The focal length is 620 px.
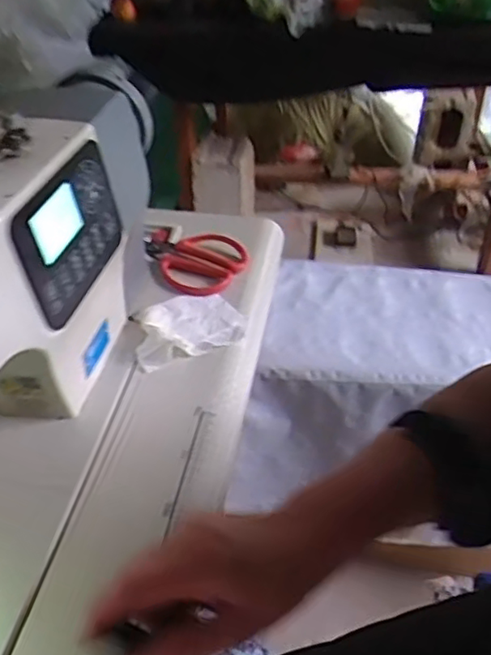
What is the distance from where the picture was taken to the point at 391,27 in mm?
1399

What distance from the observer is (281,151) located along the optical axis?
2.243m

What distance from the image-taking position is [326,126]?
7.648 ft

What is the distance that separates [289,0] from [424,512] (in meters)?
1.322

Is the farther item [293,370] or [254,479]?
[254,479]

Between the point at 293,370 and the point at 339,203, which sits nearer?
the point at 293,370

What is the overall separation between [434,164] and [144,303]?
1.597 metres

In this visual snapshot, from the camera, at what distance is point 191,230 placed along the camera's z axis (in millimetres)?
812

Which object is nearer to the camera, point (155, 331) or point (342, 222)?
point (155, 331)

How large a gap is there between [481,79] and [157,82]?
803 mm

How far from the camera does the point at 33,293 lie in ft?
1.491

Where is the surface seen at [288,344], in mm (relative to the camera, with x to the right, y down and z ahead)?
(65, 26, 951)

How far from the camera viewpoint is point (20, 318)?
1.465 feet

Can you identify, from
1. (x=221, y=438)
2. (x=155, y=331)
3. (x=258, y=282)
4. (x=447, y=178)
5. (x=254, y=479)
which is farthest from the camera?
(x=447, y=178)

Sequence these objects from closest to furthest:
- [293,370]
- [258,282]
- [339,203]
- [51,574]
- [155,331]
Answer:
[51,574]
[155,331]
[258,282]
[293,370]
[339,203]

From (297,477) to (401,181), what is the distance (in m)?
1.254

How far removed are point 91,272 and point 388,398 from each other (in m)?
0.535

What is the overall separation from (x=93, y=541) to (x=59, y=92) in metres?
0.426

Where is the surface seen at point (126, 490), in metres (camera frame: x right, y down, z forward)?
(-0.095, 0.130, 0.501)

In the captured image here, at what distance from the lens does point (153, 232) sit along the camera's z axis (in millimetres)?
811

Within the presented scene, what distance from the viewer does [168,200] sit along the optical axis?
1970 millimetres

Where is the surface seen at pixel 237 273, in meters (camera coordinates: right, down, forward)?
(-0.009, -0.063, 0.725)

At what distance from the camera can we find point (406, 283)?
3.448ft
